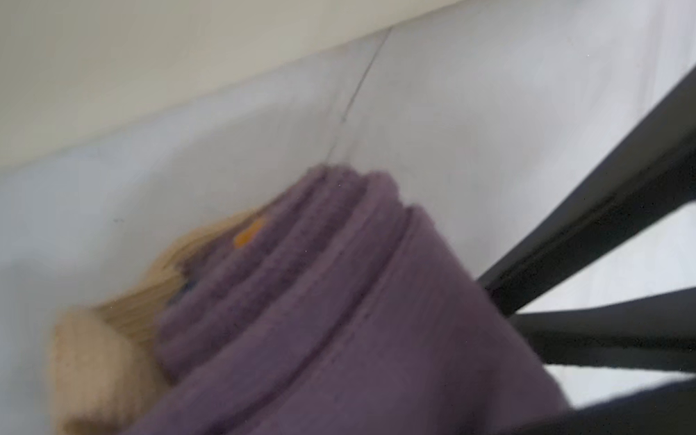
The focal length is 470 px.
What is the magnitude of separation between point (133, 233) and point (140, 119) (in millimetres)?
24

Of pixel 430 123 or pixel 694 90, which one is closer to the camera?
pixel 694 90

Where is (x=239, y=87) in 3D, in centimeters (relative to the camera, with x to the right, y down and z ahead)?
(-2.5, -2.8, 12.1)

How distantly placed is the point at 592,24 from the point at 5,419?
21.1 cm

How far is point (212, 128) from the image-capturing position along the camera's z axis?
116mm

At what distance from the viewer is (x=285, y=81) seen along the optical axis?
4.96 inches

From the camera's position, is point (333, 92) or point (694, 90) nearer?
point (694, 90)

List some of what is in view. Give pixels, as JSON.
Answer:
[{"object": "socks", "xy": [322, 363]}]

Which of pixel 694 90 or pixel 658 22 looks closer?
pixel 694 90

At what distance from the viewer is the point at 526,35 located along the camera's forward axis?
0.541 feet

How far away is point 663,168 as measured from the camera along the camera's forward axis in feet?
0.23

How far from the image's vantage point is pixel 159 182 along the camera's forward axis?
0.11 metres

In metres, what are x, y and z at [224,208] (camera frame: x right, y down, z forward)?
(-0.027, -0.001, 0.112)

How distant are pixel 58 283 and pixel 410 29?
0.362ft

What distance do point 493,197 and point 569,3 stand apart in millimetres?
89

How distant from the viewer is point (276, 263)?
0.08 m

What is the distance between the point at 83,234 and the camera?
3.98 inches

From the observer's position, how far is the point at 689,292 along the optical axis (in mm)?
96
